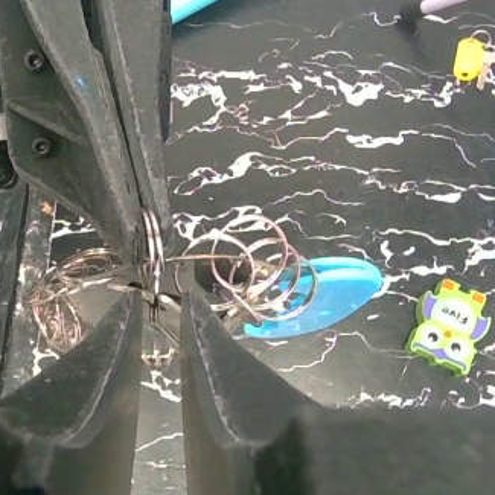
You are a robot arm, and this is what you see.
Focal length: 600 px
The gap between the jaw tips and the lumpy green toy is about 415 mm.
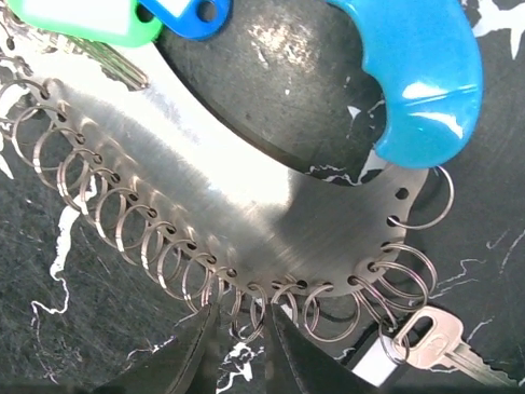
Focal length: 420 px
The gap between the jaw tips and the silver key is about 78 mm.
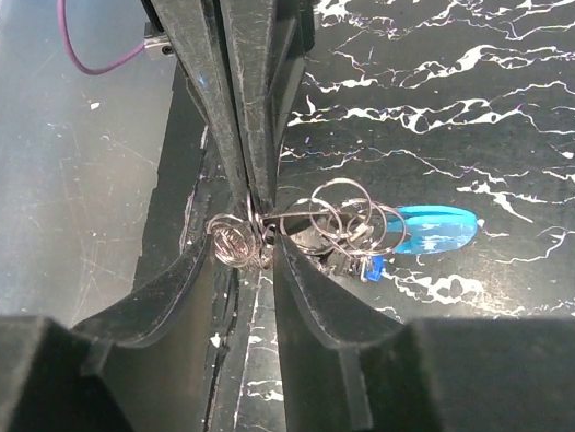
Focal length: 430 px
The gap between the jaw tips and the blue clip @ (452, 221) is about 79 mm.
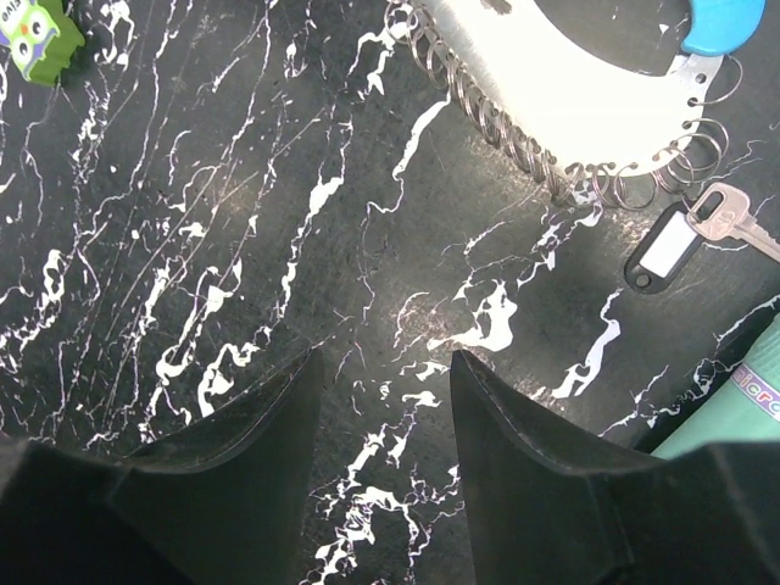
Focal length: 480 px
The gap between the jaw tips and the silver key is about 180 mm.
